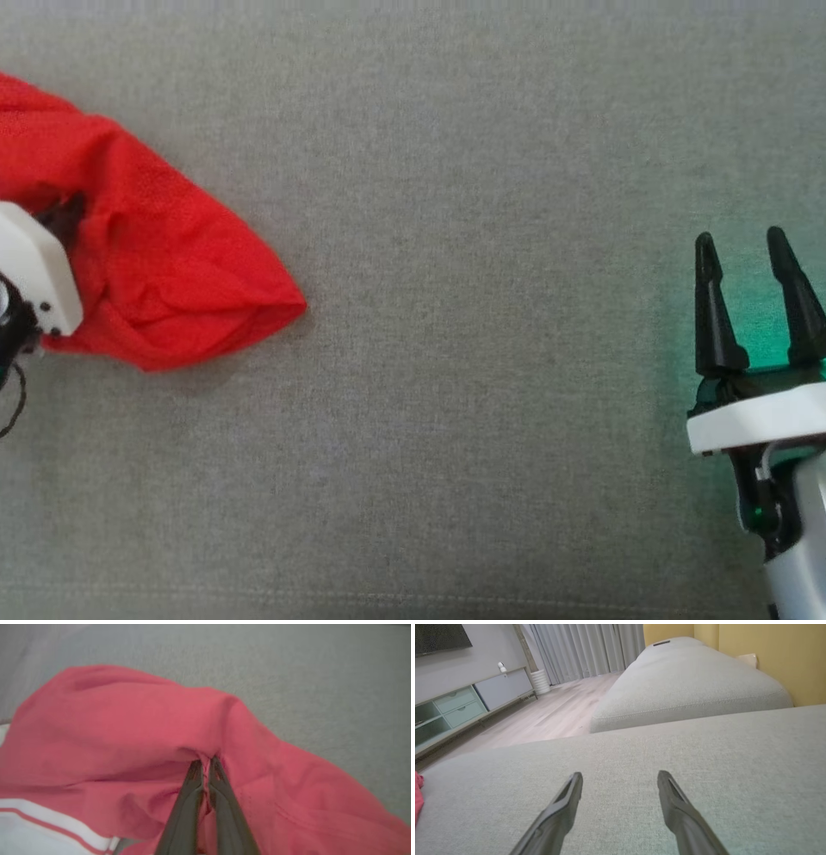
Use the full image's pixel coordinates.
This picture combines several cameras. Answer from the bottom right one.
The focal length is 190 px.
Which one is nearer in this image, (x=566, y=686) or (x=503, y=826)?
(x=503, y=826)

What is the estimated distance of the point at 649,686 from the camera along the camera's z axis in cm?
61.4

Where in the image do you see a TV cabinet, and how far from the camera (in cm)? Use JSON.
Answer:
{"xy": [451, 709], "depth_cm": 178.5}

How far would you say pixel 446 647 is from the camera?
2.075 meters

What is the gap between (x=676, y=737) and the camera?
27.1 cm

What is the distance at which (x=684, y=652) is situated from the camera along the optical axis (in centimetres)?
109.3

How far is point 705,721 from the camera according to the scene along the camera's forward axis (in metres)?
0.307

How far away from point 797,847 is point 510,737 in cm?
195.3

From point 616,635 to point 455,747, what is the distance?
9.611 ft

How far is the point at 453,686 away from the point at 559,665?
1995 mm

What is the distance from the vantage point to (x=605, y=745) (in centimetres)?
29.7

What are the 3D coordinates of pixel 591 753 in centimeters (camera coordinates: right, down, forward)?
(-4.3, 2.2, 27.7)

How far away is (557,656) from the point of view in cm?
375.3

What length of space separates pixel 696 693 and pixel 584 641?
139.69 inches

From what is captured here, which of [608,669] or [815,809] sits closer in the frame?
[815,809]

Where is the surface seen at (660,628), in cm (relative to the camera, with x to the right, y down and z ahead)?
(49.7, -139.0, 250.3)

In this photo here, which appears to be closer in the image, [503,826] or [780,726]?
[503,826]

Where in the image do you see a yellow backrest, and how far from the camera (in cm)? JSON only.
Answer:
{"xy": [791, 653], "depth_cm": 50.8}

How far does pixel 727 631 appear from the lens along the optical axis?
1.083 m
